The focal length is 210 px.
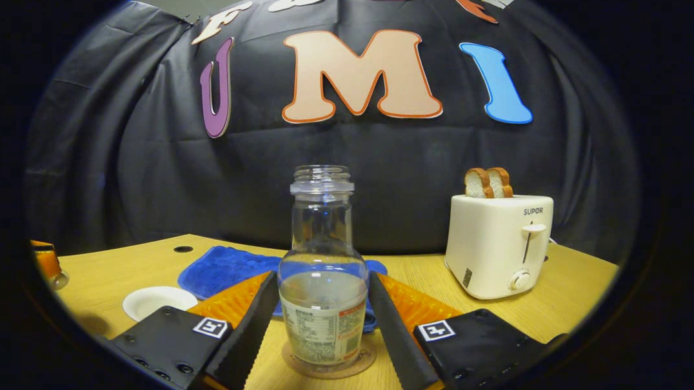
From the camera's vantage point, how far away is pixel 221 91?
15.22 inches

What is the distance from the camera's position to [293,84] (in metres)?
0.413

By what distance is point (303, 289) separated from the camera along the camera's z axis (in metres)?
0.107

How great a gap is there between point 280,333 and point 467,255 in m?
0.273

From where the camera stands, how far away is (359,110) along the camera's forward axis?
397 millimetres

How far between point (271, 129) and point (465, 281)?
0.516 m

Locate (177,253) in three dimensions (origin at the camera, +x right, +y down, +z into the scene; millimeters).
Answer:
(-415, 172, 362)

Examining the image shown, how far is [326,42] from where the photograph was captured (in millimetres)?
380

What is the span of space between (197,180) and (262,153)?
24.8 centimetres

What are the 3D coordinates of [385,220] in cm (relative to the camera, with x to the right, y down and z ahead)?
(8.2, 6.2, 43.2)

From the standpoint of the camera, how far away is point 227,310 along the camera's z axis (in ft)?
0.270

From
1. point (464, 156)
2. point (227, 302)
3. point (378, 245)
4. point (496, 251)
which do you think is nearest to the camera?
point (227, 302)

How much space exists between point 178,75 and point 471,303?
115.7cm

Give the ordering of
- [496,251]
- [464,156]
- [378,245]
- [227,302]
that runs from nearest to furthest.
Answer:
[227,302] → [496,251] → [464,156] → [378,245]

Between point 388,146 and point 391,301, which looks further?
point 388,146

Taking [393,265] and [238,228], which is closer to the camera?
[393,265]

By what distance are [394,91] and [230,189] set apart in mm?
475

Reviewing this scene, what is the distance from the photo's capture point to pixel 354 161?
42.0 centimetres

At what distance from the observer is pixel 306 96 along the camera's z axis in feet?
1.339

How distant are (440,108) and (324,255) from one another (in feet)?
1.362

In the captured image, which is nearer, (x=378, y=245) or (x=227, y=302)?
(x=227, y=302)

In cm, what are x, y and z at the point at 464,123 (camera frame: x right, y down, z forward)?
(25.7, -17.0, 36.8)

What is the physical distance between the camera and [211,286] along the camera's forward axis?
8.79 inches
